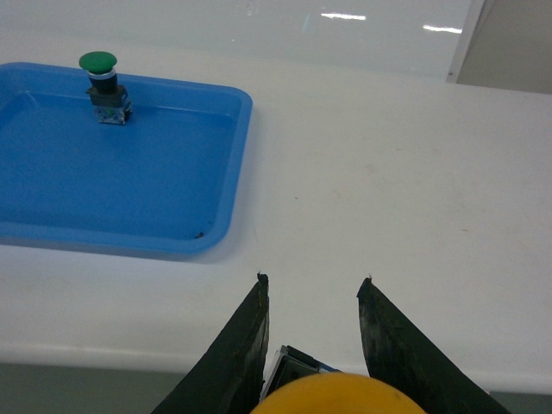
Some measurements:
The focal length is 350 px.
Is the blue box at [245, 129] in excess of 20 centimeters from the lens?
yes
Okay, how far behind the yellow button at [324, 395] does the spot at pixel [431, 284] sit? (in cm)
25.8 centimeters
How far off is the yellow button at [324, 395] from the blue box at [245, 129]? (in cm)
35.6 centimeters
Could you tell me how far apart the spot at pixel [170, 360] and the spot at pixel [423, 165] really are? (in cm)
35.7 centimeters
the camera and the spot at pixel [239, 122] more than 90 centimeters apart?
no
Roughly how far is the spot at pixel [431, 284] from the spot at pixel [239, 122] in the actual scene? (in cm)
26.5 centimeters
